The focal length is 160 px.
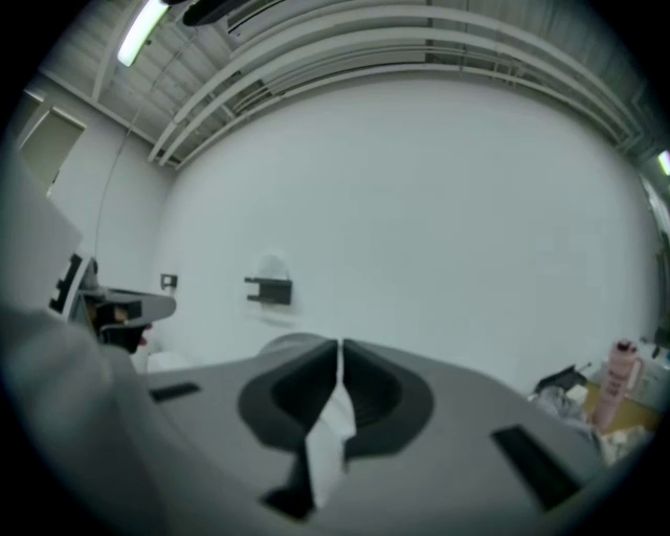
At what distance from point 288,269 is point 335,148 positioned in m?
0.613

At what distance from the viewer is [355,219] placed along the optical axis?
1.852 ft

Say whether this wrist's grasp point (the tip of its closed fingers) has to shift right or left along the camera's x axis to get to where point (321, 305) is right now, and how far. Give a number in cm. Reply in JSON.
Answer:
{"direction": "left", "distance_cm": 5.4}

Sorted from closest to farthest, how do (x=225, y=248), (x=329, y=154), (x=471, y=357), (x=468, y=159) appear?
1. (x=471, y=357)
2. (x=468, y=159)
3. (x=329, y=154)
4. (x=225, y=248)

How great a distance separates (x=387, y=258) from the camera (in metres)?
0.508

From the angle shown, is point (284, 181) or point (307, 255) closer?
point (307, 255)

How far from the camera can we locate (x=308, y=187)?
0.654 metres

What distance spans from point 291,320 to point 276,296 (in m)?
0.109

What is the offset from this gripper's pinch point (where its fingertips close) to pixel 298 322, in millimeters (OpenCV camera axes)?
(-144, 167, 451)

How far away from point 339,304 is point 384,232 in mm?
290

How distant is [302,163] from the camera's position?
27.42 inches

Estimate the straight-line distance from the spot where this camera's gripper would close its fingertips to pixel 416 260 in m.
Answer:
0.457

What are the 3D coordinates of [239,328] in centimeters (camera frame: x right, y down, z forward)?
(-47.1, 30.2, 63.8)

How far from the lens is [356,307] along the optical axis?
0.508 metres

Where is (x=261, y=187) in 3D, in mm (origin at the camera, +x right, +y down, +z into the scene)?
(-420, -411, 748)

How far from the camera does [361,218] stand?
558 millimetres

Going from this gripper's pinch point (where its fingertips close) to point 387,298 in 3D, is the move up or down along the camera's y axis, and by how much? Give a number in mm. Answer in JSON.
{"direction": "down", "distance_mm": 58}

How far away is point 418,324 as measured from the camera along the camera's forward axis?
17.44 inches

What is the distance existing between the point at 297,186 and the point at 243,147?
31.75 inches

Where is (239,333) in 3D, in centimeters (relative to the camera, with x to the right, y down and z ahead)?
(-47.1, 32.7, 63.3)

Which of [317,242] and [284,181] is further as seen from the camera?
[284,181]

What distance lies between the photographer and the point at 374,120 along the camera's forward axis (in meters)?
0.633

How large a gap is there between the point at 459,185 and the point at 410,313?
1.658ft

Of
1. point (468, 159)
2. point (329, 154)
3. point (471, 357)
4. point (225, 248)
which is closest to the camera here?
point (471, 357)

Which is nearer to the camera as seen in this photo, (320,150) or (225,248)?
(320,150)

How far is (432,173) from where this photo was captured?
20.04 inches

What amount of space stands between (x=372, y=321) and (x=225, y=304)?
71.4 cm
